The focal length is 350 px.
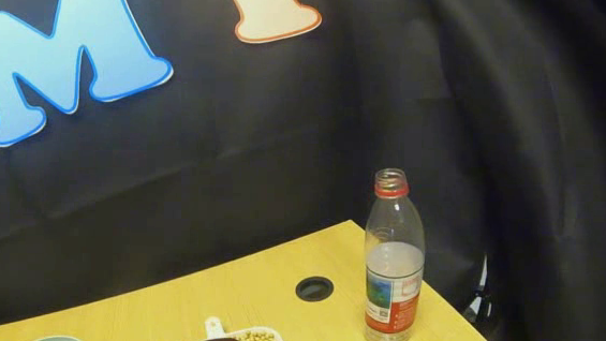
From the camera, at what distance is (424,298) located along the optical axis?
0.420m

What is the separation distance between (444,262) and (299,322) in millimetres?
473

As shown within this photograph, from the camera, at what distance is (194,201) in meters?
0.569

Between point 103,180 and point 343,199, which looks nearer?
point 103,180

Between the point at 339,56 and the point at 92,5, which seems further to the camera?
the point at 339,56

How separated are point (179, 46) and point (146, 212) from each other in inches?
13.15

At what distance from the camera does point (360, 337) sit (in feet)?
1.212

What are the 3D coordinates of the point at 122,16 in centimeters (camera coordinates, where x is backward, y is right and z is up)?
(-47.7, -26.4, 31.5)

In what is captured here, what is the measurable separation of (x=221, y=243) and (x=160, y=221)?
12.3 centimetres

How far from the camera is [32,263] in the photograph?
46.4 cm

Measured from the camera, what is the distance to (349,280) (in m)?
0.479

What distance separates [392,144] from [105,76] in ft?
1.760

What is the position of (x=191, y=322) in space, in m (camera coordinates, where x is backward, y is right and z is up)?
(-0.419, -0.146, -0.241)

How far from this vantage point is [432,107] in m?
0.669

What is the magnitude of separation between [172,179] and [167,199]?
4.2cm

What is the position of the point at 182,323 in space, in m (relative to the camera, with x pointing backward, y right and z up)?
(-0.417, -0.159, -0.244)

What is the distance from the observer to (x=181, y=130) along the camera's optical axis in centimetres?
54.2

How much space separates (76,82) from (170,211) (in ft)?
1.001

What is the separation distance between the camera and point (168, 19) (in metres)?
0.508

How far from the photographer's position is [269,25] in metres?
0.574

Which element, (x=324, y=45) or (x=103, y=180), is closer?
(x=103, y=180)
